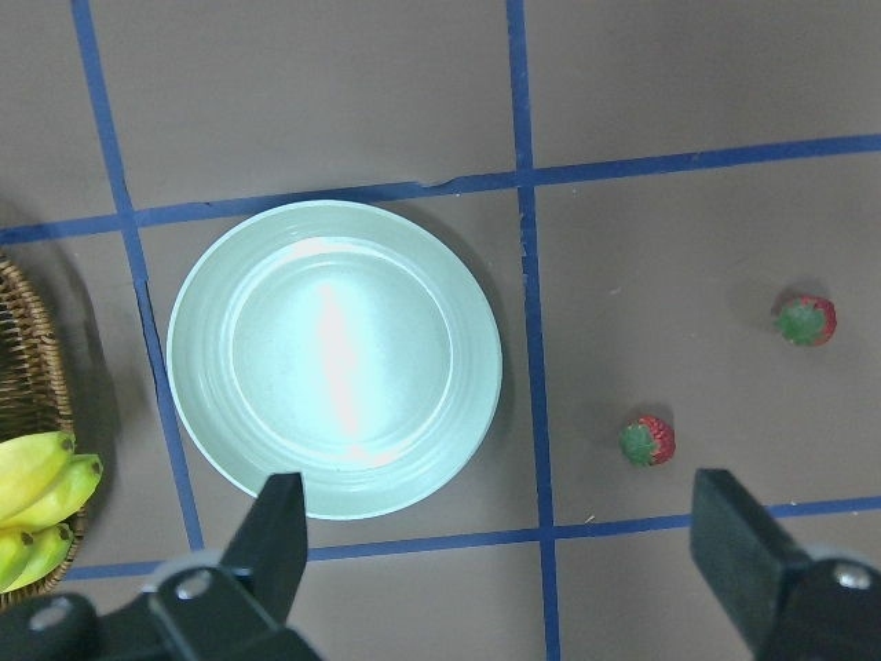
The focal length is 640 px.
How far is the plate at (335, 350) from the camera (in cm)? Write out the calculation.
Physical span ≈ 19.8 cm
Edges: (177, 302), (493, 415)
Span in pixels = √((493 − 177)² + (415 − 302)²) = 336 px
Depth = focal length × physical span / span in pixels = 640 × 19.8 / 336 = 37.7 cm
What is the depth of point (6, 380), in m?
0.406
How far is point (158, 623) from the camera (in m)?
0.092
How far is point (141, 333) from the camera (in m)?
0.404
